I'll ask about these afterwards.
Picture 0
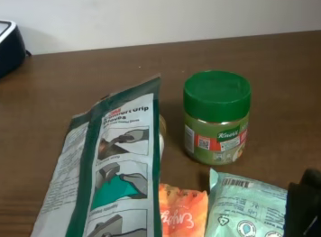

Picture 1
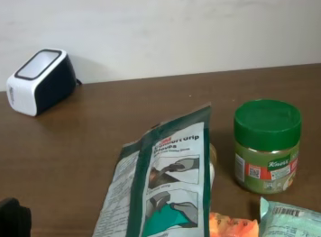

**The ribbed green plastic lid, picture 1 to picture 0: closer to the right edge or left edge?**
left edge

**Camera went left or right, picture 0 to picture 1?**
left

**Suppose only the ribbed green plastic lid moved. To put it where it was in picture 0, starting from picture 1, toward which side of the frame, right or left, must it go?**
left

